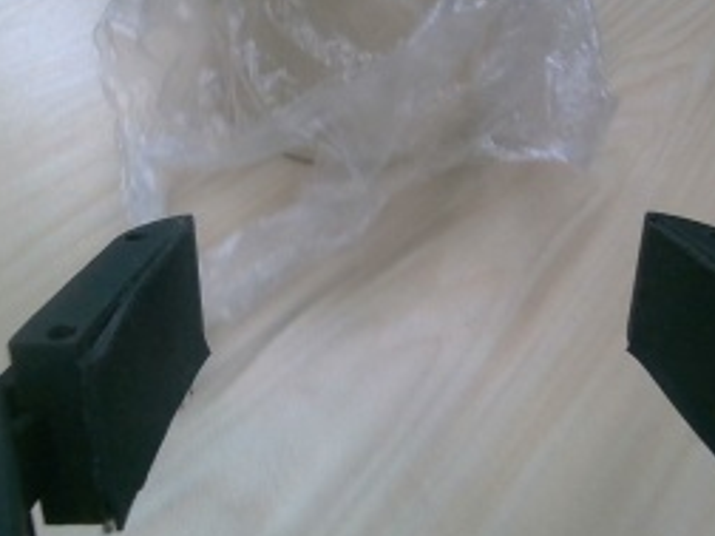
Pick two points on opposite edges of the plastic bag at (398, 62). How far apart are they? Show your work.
True size ≈ 17.0 cm
Edges: (114, 108), (593, 32)
Size in the image = √((593 − 114)² + (108 − 32)²) = 485 px
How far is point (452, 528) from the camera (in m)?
0.185
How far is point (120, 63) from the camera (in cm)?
22.4
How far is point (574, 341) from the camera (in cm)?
23.0
